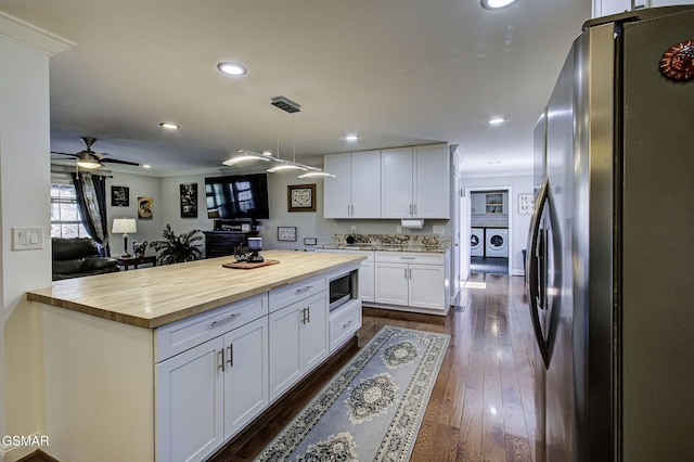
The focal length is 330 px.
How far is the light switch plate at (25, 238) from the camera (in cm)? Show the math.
Endpoints: (12, 238), (42, 238)
Physical size ≈ 17.1 cm
Size in the image = 42 - 12 = 30 px
Distance from the camera = focal length · physical size / size in the image = 330 · 17.1 / 30 = 188.1 cm
